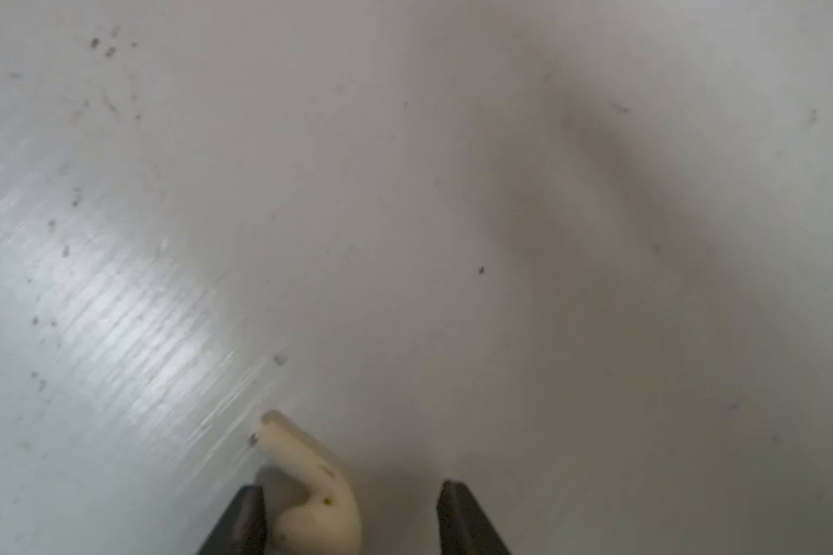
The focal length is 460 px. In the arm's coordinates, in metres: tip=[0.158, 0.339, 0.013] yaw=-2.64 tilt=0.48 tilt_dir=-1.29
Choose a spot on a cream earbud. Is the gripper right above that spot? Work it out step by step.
Cream earbud: at (318, 507)
Where the gripper would land: (348, 504)
Offset right in the image ≈ -0.006 m
Offset up in the image ≈ 0.000 m
Image right, in the arm's axes = (cos(yaw), sin(yaw)) = (cos(-2.64), sin(-2.64)) = (-0.877, -0.481)
Image up, in the arm's axes = (-sin(yaw), cos(yaw)) = (0.481, -0.877)
Move = offset right × image right + offset up × image up = -0.006 × (-0.877, -0.481) + 0.000 × (0.481, -0.877) = (0.005, 0.003) m
Goal = tip + move = (0.158, 0.339) + (0.005, 0.003) = (0.163, 0.342) m
Distance to move = √(0.005² + 0.003²) = 0.006 m
Lined up (within 0.02 m)? 0.006 < 0.02, so yes
